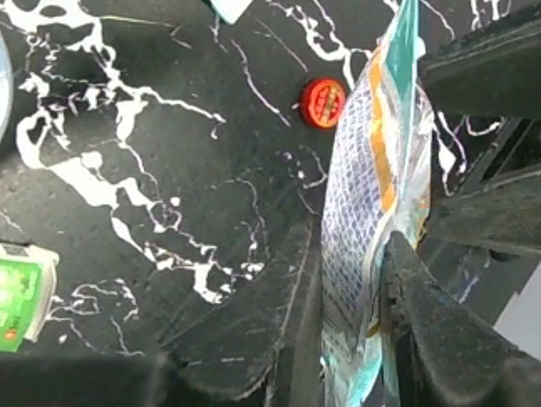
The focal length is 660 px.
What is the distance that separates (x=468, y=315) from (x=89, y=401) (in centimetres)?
6.6

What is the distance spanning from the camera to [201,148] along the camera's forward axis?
30.6 cm

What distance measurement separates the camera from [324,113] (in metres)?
0.34

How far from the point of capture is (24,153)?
259 millimetres

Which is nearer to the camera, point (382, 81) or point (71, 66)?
point (382, 81)

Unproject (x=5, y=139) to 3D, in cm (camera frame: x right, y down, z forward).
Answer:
(-9.6, -2.4, 25.4)

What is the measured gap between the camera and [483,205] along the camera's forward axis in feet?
0.44

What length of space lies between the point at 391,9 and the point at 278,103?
0.311 ft

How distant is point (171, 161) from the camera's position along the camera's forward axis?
29.8cm

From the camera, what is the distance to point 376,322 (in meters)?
0.14

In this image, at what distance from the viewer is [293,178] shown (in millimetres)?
342

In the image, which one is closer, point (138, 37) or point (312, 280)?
point (312, 280)

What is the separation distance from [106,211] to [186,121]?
2.05 inches

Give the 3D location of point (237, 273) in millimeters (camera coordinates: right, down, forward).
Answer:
(-16, 34, 332)

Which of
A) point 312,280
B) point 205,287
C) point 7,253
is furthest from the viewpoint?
point 205,287

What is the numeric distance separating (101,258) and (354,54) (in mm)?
168

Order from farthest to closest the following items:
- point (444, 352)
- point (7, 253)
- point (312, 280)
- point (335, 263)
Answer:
point (7, 253) → point (335, 263) → point (312, 280) → point (444, 352)

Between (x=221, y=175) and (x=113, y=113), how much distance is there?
0.06m

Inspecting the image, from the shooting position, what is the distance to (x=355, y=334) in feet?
0.46

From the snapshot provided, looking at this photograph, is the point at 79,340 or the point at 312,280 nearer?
the point at 312,280

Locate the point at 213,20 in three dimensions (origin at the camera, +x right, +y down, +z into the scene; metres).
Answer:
(-0.025, -0.082, 0.296)

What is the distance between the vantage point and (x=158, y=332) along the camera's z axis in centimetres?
31.1

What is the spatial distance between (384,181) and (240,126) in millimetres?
187
